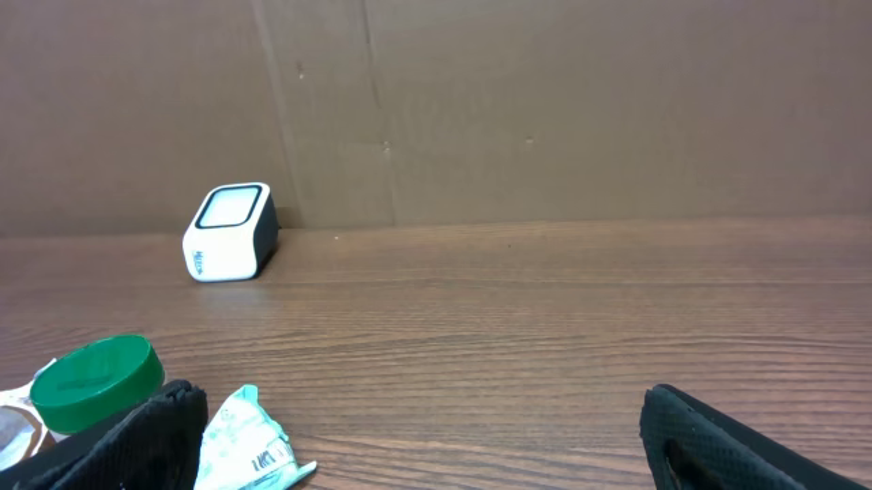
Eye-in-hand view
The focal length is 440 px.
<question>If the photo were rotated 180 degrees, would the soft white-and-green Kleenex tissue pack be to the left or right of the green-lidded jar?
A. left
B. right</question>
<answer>A</answer>
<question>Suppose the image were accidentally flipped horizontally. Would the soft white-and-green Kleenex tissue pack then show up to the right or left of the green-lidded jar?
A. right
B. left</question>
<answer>B</answer>
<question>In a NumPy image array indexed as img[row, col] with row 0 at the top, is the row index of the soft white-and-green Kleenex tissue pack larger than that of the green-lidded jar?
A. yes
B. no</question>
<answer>A</answer>
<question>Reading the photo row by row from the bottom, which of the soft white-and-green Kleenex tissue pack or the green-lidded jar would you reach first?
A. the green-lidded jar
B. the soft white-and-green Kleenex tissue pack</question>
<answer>B</answer>
